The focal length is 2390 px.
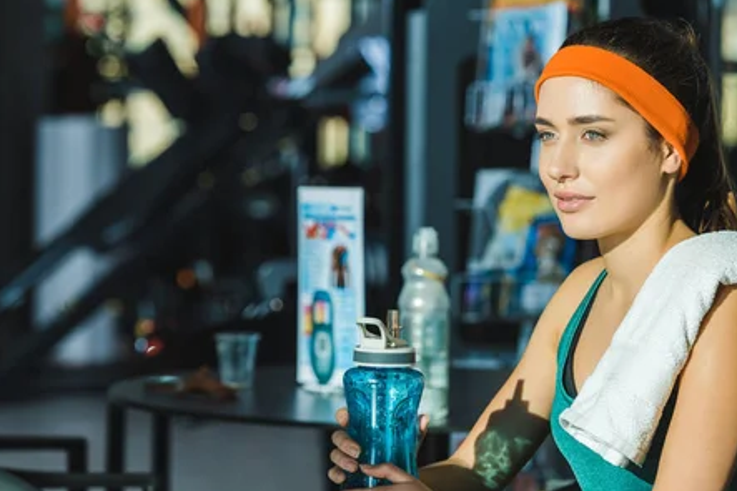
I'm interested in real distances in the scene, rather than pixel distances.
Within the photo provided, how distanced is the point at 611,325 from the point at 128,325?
36.4ft

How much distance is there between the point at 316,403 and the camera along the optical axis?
13.1 feet

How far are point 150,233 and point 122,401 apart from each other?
8.83 m

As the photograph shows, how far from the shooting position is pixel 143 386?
4382 millimetres

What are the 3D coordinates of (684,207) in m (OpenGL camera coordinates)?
(0.33, 0.04, -2.52)

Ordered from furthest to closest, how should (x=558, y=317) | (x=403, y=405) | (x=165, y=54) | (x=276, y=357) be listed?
(x=165, y=54)
(x=276, y=357)
(x=558, y=317)
(x=403, y=405)

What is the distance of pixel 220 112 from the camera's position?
1237cm

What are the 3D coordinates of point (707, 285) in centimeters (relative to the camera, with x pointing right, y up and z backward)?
(32, -4, -227)

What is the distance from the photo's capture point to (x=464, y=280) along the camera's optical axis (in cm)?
612

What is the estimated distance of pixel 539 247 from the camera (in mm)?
5999

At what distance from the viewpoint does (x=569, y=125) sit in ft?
7.90

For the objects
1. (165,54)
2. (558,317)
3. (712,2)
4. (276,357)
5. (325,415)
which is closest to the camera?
(558,317)

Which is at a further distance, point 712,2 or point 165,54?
point 165,54

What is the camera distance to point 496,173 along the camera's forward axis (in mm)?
6263

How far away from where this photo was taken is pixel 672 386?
2.29 metres

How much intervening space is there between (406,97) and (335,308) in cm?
242

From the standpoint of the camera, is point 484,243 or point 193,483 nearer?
point 484,243

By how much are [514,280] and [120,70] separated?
826cm

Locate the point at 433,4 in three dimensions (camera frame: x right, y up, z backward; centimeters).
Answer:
(18, 66, -651)

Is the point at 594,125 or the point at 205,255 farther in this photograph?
the point at 205,255

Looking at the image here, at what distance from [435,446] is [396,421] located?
1.46 meters

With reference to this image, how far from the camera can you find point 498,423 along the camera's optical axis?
9.05ft

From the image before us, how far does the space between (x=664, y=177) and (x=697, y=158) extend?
7 cm
